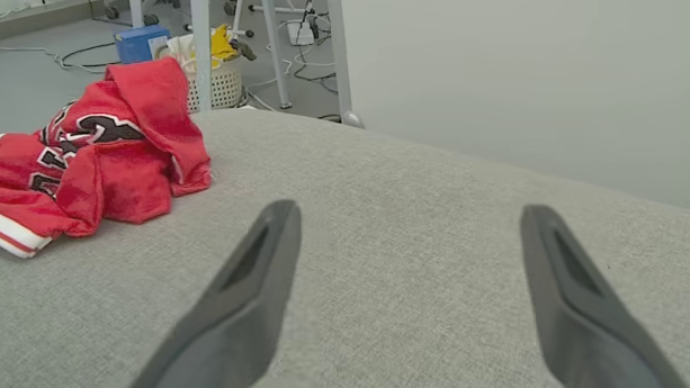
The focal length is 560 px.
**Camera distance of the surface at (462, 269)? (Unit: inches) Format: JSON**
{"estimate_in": 12.6}

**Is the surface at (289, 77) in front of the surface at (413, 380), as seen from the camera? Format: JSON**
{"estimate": false}

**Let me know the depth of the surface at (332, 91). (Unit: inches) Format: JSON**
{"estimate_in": 68.8}

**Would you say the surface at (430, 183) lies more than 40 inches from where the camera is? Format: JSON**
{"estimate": false}

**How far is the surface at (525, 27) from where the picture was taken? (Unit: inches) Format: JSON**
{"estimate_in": 24.4}

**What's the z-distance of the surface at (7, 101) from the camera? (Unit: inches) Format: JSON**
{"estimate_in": 75.3}

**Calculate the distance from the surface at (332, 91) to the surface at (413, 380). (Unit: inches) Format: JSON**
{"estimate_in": 61.0}

